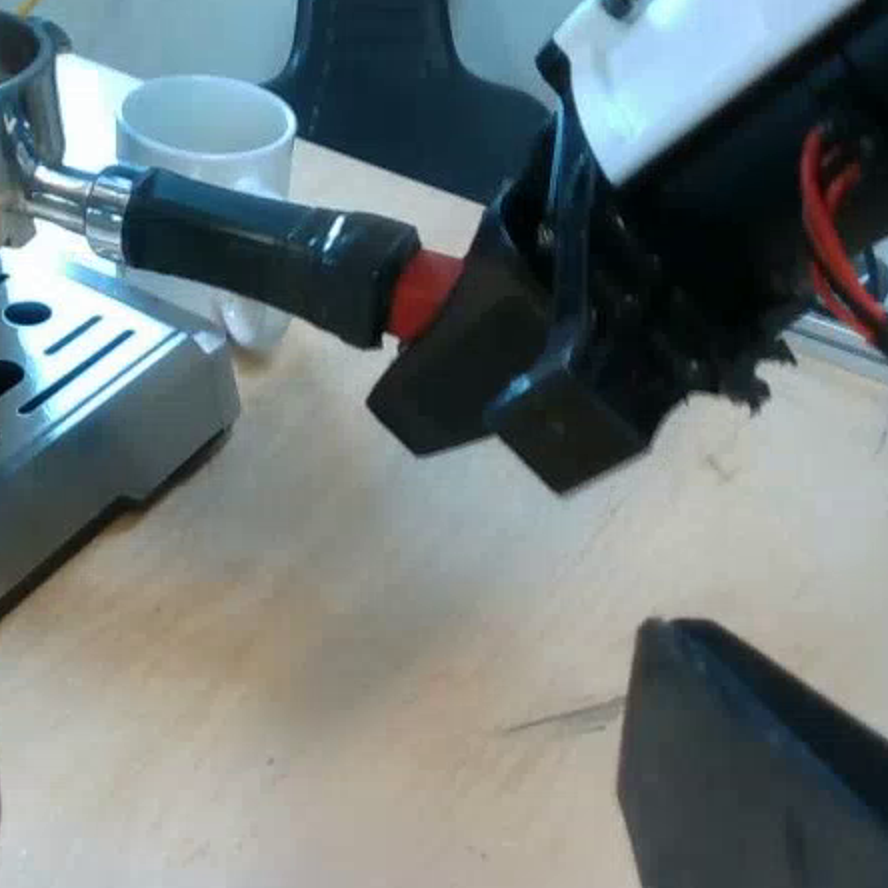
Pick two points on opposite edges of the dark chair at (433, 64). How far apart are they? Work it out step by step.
True span ~ 25.8 cm
Endpoints: (299, 16), (542, 104)
Span in pixels = sqrt((542 - 299)**2 + (104 - 16)**2) = 258 px
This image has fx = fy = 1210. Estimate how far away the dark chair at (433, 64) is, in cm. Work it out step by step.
Distance from the camera = focal length * true span / span in pixels = 1210 * 25.8 / 258 = 121.0 cm
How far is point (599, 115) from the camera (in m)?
0.227
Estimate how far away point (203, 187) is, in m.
0.315
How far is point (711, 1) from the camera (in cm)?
21.4
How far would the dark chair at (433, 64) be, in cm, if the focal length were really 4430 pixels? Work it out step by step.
Distance from the camera = focal length * true span / span in pixels = 4430 * 25.8 / 258 = 443.0 cm
